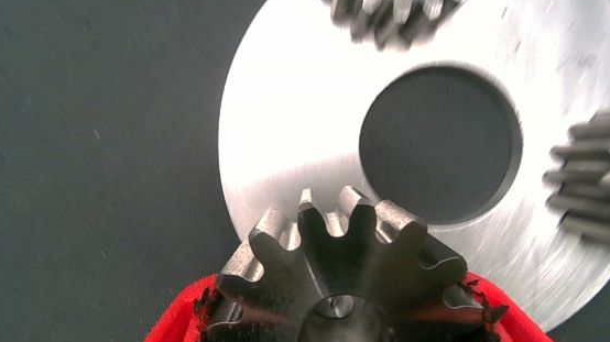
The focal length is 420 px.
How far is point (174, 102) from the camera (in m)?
0.135
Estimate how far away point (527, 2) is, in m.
0.128
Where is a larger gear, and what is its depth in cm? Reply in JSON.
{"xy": [365, 339], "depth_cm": 7.8}
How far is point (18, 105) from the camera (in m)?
0.135
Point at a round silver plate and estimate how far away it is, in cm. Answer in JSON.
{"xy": [543, 29], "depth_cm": 12.8}
